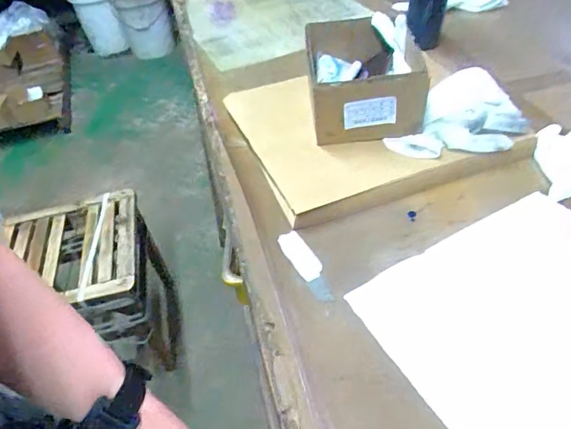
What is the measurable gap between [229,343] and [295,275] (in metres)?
0.976

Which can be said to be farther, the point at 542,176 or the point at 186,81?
the point at 186,81

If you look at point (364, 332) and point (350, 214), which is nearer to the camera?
point (364, 332)

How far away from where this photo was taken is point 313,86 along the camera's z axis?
23.31 inches

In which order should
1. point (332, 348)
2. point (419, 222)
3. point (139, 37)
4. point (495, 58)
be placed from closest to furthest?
point (332, 348) < point (419, 222) < point (495, 58) < point (139, 37)

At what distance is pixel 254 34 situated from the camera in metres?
0.921

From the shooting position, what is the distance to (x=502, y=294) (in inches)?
20.20

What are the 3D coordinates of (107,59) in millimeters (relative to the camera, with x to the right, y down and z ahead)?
(-1039, -903, 2640)

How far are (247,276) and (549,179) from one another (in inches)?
15.63

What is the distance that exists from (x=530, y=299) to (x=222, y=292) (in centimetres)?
112.2

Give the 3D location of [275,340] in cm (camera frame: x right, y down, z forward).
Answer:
(-1.1, 12.7, 45.6)

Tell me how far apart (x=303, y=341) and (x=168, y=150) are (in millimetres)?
1606

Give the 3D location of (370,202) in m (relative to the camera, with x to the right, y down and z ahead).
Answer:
(0.109, -0.015, 0.577)

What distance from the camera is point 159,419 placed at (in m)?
0.346

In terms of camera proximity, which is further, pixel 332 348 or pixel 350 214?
pixel 350 214

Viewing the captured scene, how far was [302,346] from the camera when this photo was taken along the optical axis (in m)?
0.445

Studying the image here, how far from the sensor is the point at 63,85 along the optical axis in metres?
2.349

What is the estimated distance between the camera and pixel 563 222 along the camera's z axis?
529mm

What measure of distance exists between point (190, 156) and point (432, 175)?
1.365 meters

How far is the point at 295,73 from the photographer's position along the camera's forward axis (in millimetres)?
766

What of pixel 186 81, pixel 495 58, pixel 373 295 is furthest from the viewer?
pixel 186 81

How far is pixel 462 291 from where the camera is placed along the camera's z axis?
514 mm

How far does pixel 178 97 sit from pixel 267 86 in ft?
4.652
